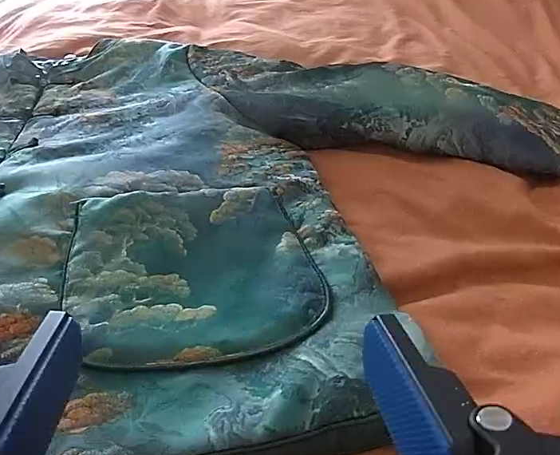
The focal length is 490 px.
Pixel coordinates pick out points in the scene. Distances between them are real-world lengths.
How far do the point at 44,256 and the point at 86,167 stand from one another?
0.096 metres

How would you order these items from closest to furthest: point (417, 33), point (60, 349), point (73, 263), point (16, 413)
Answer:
point (16, 413)
point (60, 349)
point (73, 263)
point (417, 33)

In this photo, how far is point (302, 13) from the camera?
847 millimetres

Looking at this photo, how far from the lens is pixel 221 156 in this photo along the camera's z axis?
33.0 cm

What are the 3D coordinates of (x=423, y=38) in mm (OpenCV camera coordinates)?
(236, -292, 708)

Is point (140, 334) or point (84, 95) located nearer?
point (140, 334)

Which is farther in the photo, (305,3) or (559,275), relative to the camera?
(305,3)

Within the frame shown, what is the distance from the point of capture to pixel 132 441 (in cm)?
14.7

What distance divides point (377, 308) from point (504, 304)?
85 millimetres

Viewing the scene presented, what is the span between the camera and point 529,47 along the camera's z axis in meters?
0.655

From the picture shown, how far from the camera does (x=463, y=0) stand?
835 millimetres

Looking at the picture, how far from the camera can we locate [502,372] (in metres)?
0.201

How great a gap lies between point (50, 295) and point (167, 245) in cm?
6.3

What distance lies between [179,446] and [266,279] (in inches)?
3.53

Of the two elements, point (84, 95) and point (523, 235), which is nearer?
point (523, 235)

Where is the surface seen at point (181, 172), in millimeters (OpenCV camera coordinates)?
(-62, -35, 300)

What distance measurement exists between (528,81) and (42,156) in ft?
1.909

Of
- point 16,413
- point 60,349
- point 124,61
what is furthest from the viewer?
point 124,61

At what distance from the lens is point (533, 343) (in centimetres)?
21.3

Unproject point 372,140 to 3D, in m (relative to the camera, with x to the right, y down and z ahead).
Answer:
(0.074, -0.068, 0.377)

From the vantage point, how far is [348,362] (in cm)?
17.9

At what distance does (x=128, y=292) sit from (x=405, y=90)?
0.300 m

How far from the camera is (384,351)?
0.103 metres
